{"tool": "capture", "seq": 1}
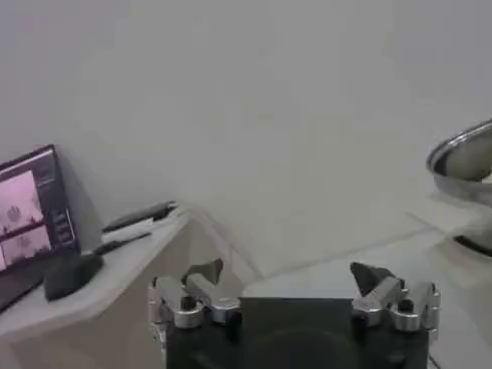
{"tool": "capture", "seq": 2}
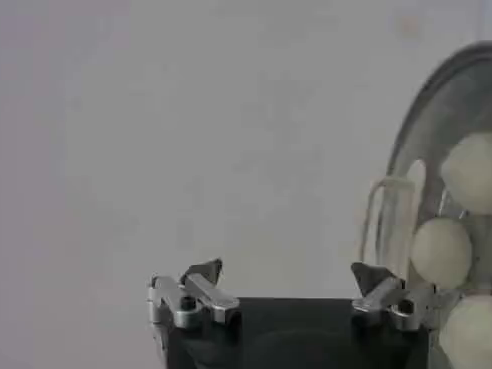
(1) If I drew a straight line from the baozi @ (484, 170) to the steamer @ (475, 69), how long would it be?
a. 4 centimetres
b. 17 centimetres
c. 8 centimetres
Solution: c. 8 centimetres
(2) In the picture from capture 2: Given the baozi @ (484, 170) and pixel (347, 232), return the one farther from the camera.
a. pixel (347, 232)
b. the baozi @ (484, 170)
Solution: a. pixel (347, 232)
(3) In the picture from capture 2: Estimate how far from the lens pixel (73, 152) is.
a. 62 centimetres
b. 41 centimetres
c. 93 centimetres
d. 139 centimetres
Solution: a. 62 centimetres
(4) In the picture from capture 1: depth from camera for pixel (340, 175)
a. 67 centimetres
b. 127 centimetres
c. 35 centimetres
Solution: a. 67 centimetres
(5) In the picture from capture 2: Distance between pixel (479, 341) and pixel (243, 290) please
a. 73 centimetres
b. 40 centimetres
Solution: b. 40 centimetres
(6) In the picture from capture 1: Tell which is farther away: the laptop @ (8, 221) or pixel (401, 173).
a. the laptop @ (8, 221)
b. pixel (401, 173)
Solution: a. the laptop @ (8, 221)
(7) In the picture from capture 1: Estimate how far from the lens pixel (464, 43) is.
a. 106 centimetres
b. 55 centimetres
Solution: b. 55 centimetres
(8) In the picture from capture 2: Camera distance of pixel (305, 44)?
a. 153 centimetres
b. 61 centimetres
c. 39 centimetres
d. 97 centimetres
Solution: b. 61 centimetres
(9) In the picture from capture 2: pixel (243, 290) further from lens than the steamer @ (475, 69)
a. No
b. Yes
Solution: b. Yes
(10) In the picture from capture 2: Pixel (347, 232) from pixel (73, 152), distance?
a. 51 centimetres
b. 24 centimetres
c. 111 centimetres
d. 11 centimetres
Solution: a. 51 centimetres
